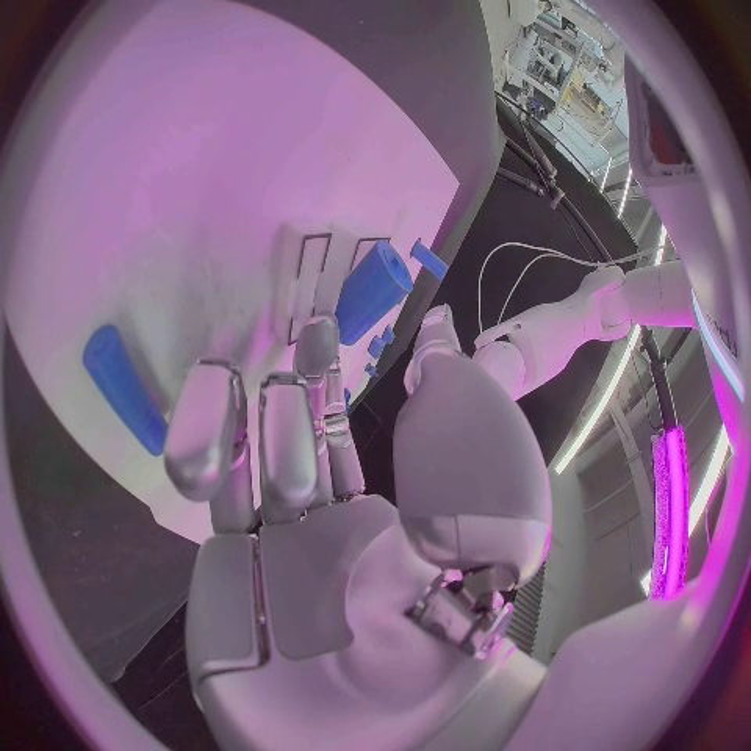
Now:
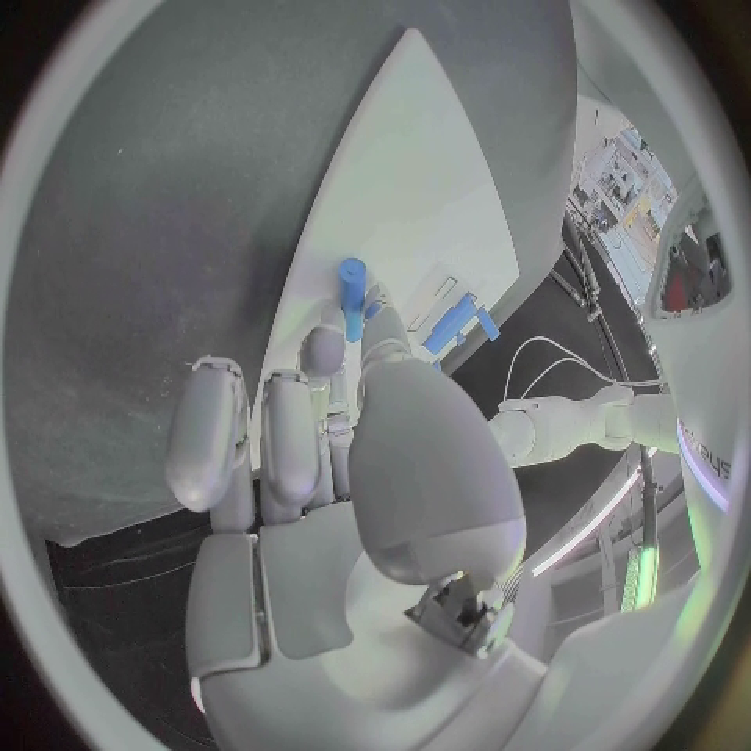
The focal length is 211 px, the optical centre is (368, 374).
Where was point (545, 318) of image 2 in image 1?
[506, 218]
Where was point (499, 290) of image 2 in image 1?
[436, 212]
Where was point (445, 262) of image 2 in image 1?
[298, 221]
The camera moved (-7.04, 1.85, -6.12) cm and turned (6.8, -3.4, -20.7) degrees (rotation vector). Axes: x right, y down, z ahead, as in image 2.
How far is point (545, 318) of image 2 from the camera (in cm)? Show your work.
In image 1: (506, 218)
Lens distortion: too large to triangulate
Depth by eye ≈ 58.7 cm
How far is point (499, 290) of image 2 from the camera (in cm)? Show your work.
In image 1: (436, 212)
Lens distortion: too large to triangulate
Depth by eye ≈ 30.4 cm
